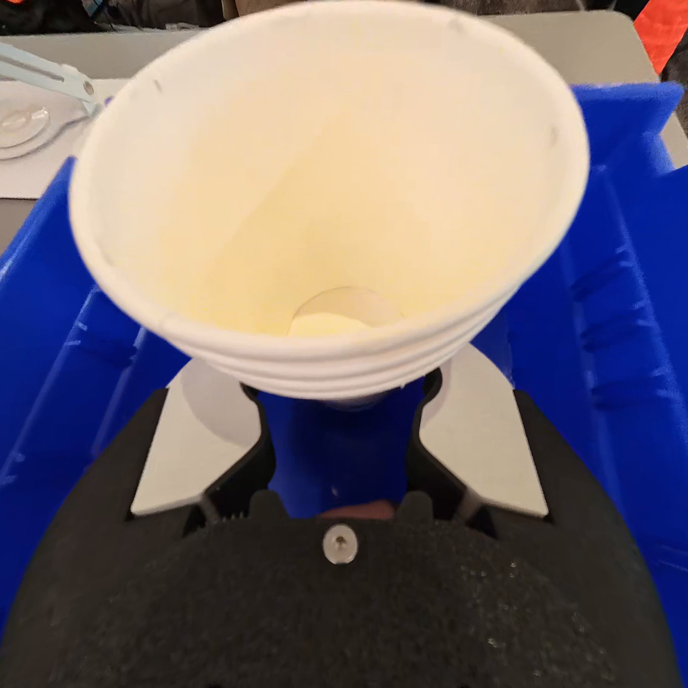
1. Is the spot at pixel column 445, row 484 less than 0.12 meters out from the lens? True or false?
True.
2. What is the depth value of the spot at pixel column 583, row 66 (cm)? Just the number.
26
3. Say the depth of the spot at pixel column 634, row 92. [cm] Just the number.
10
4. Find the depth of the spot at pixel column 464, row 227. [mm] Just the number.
78
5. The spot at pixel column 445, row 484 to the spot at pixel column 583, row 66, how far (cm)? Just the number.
40
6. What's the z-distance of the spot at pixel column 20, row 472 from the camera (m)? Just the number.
0.10
